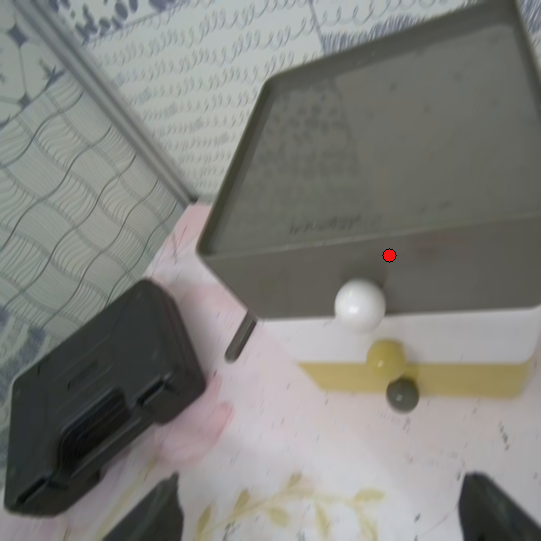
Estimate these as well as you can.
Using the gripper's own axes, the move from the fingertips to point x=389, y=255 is 3.4 centimetres to the right, 2.9 centimetres up and 10.3 centimetres forward.
